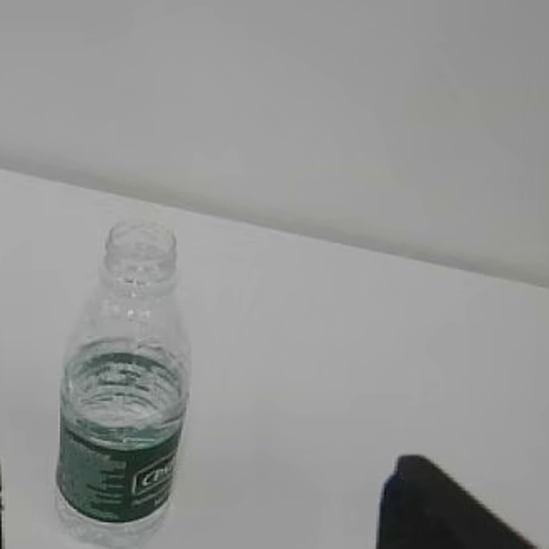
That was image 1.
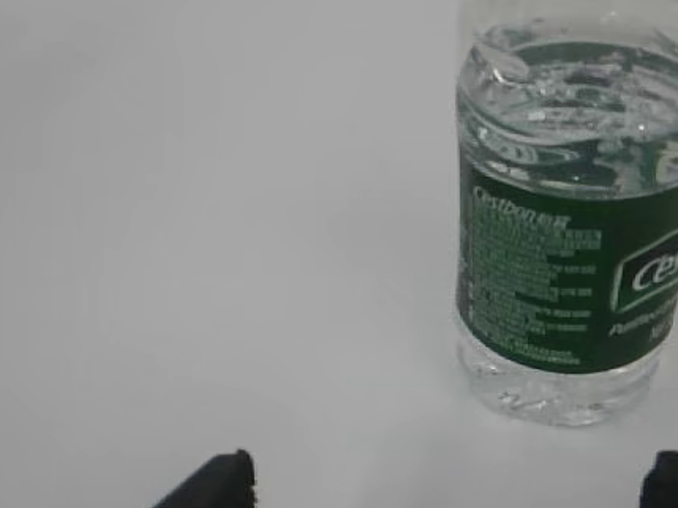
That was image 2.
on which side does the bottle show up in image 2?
Right
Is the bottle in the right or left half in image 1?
Left
